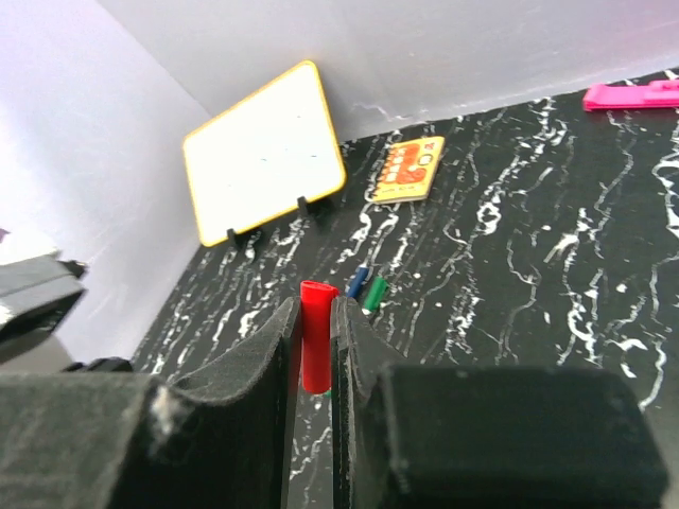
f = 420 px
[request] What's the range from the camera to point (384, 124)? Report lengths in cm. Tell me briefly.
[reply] The range from the camera to point (384, 124) is 65.8 cm.
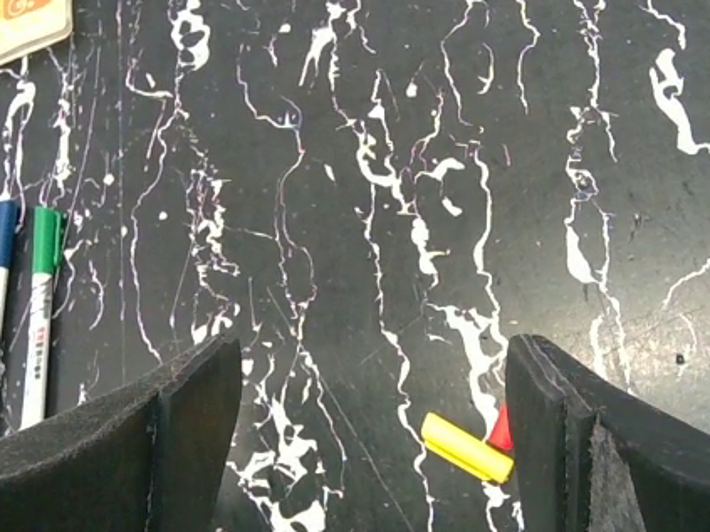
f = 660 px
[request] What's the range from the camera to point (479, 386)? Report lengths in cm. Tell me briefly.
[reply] The range from the camera to point (479, 386) is 29.0 cm.
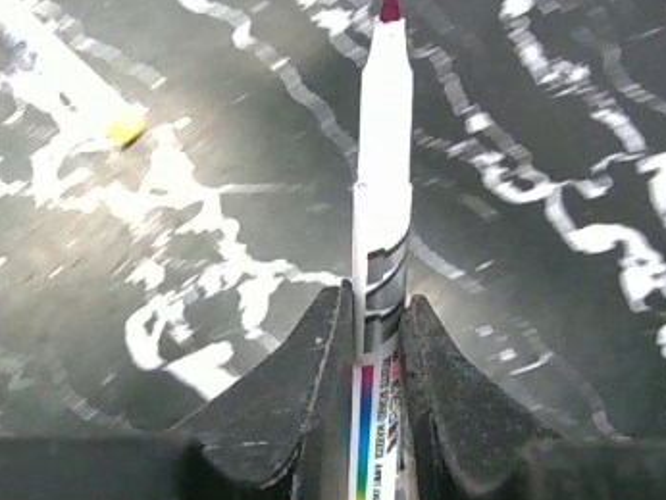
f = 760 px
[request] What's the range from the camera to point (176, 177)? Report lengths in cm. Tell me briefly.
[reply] The range from the camera to point (176, 177) is 26.6 cm.
